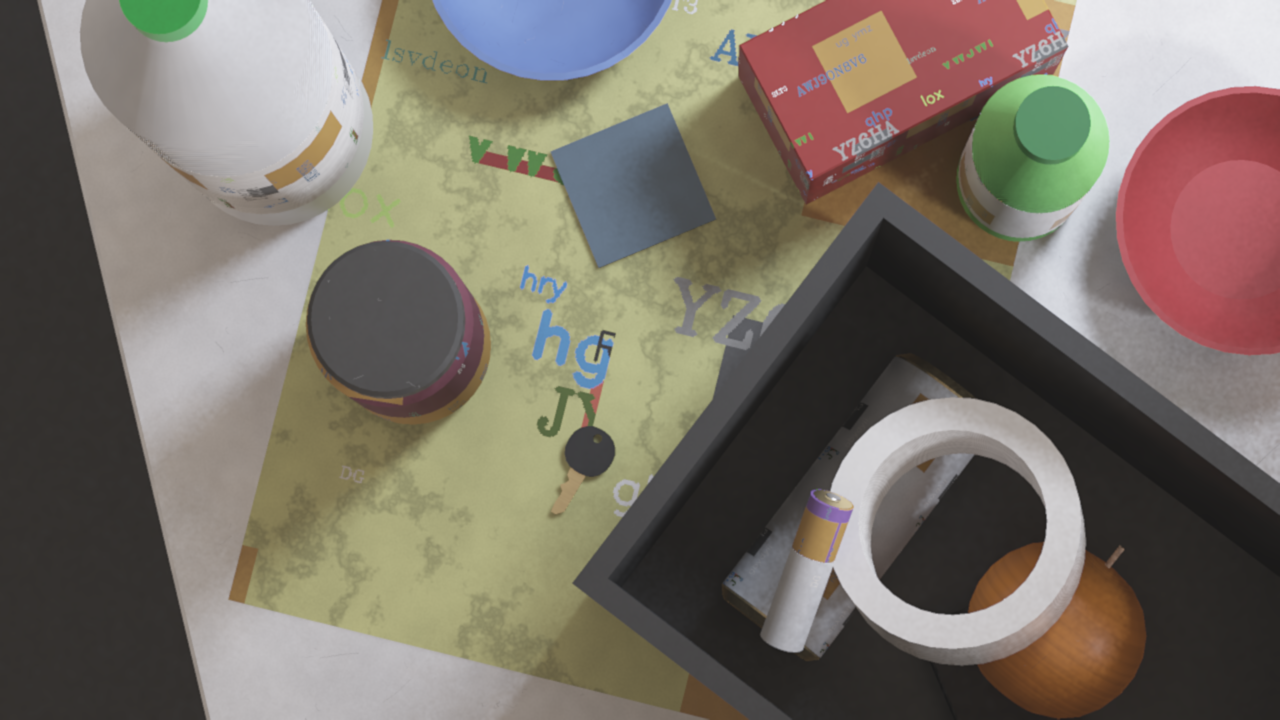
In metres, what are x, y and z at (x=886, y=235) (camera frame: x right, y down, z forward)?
(0.101, -0.051, 1.378)

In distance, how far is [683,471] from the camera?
1332mm

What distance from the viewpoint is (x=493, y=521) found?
59.17 inches

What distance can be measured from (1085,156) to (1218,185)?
0.485 ft

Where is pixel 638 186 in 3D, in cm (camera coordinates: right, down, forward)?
(-0.1, -7.8, 151.2)

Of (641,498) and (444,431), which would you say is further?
(444,431)

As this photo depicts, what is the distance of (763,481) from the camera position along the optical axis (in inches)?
58.99

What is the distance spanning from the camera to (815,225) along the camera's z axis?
1.511 metres

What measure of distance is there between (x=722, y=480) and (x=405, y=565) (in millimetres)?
146

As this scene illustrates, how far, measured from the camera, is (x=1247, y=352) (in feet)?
4.804

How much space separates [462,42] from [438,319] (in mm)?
166

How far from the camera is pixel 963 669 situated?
1.469 m

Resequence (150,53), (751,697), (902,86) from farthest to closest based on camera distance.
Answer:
1. (902,86)
2. (751,697)
3. (150,53)

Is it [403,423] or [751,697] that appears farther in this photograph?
[403,423]

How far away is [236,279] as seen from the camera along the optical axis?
1516 mm

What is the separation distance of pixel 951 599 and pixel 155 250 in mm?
388

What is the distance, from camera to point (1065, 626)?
4.573ft
